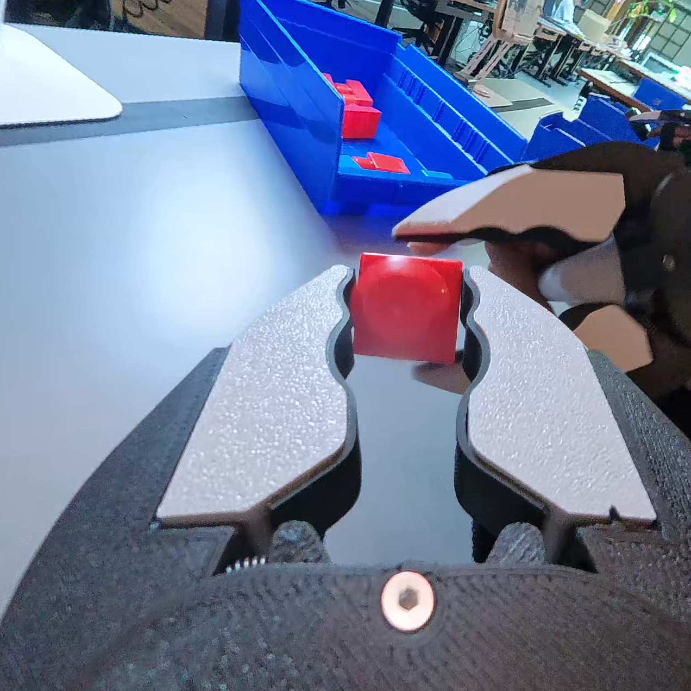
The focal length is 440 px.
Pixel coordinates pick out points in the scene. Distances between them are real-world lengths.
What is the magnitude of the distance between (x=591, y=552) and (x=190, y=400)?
0.230 feet

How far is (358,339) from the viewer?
11.9 centimetres

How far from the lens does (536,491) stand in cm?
6.5

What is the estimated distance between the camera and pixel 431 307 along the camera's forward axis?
0.11m

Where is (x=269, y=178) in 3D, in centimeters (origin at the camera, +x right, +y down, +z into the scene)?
(-6.6, -15.3, 39.7)

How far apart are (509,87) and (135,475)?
1.67 metres

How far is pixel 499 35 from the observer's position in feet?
2.96

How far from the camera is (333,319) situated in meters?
0.10

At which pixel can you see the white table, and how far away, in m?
(58, 260), 0.270 m

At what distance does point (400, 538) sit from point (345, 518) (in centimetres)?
2.8

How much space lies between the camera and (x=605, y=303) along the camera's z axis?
5.98 inches

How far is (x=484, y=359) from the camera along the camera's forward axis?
0.294 ft

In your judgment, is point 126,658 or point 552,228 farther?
point 552,228

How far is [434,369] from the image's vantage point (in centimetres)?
15.1

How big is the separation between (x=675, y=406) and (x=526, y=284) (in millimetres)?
265

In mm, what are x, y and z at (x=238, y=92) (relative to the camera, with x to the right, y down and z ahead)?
(-119, -292, 497)

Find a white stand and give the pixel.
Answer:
(1, 85)

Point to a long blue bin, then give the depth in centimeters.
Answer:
(283,96), 39.8 centimeters
